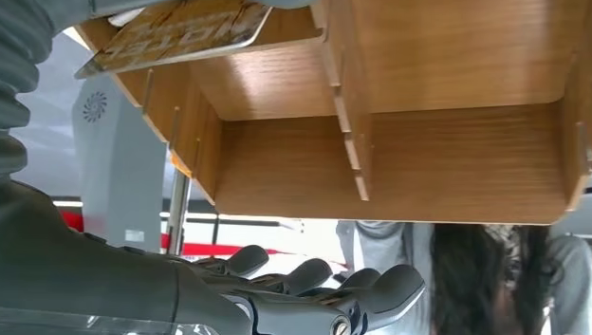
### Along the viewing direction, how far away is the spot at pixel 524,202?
Approximately 7.7 in.

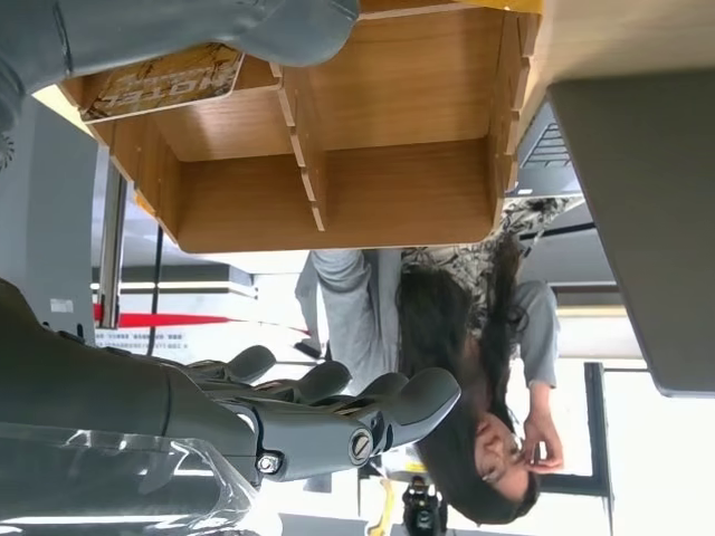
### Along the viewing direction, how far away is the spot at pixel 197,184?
Approximately 11.8 in.

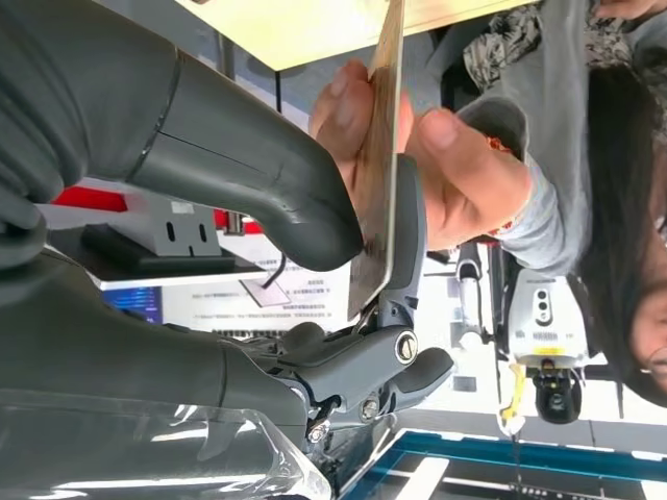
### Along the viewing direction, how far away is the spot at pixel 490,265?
Approximately 72.0 in.

